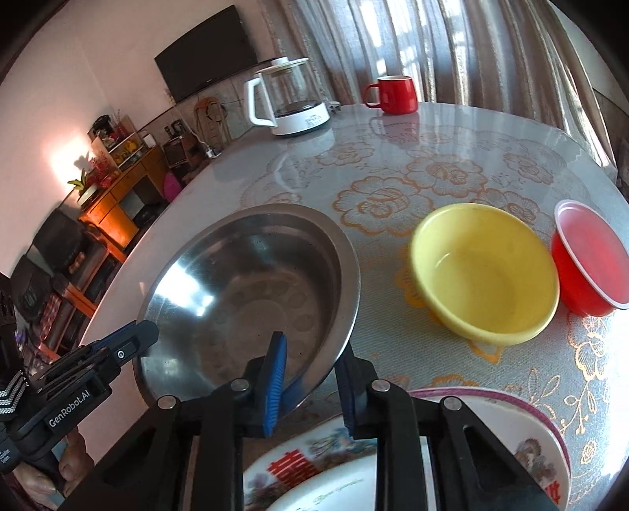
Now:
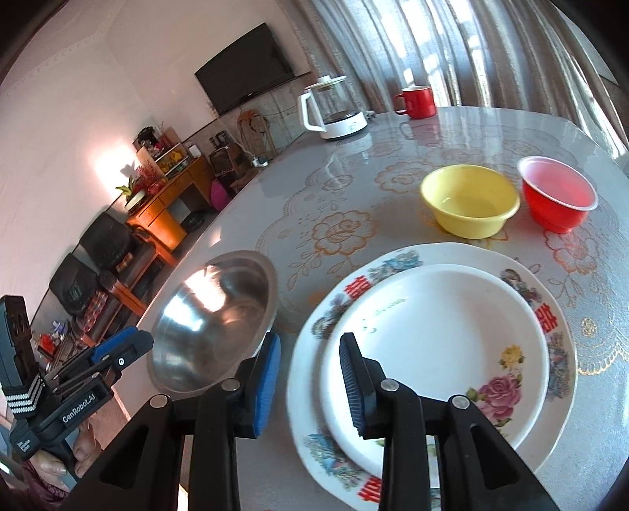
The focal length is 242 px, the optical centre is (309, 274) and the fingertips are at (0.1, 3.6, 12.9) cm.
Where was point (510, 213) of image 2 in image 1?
[544, 326]
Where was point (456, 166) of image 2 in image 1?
[463, 203]
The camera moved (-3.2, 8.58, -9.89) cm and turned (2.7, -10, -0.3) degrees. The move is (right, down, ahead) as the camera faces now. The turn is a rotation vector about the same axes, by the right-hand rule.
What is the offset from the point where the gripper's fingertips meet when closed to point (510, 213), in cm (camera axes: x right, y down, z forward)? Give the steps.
In image 1: (544, 326)
Lens distortion: too large to triangulate
Depth ≈ 16.0 cm
Right of the camera ≈ 18.6 cm
Down from the camera ≈ -5.6 cm
From the fingertips = (right, down, depth) − fingertips = (18.6, -5.6, 16.0) − (0.1, 3.6, 12.9) = (18.5, -9.2, 3.1) cm
Between the fingers? no
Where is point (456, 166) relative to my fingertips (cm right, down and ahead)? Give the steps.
In image 1: (463, 203)
Lens distortion: too large to triangulate
Depth ≈ 23.4 cm
Right of the camera ≈ 18.0 cm
Down from the camera ≈ -13.3 cm
From the fingertips = (right, down, depth) − fingertips = (18.0, -13.3, 23.4) − (0.1, 3.6, 12.9) = (17.9, -16.9, 10.5) cm
Between the fingers? no
